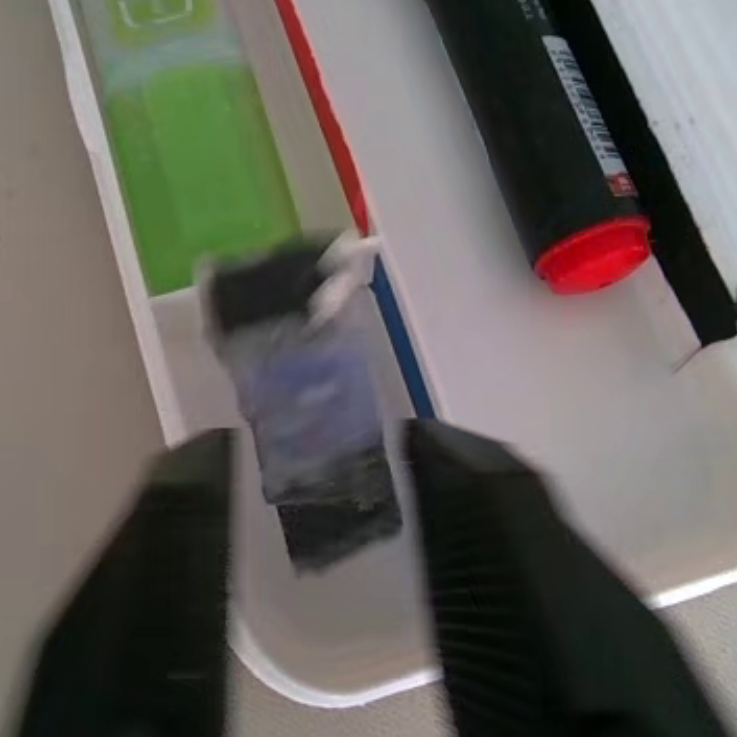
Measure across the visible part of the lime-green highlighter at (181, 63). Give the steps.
Real span ~ 2.5 cm
Edges: (100, 85), (241, 48)
Span in pixels = sqrt((241 - 100)**2 + (85 - 48)**2) = 146 px
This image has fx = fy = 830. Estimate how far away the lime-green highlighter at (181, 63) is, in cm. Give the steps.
Depth = focal length * real span / span in pixels = 830 * 2.5 / 146 = 14.2 cm
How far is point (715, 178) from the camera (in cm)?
14.5
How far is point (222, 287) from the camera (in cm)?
10.1
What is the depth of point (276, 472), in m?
0.101
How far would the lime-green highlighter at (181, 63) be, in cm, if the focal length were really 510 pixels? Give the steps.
Depth = focal length * real span / span in pixels = 510 * 2.5 / 146 = 8.7 cm
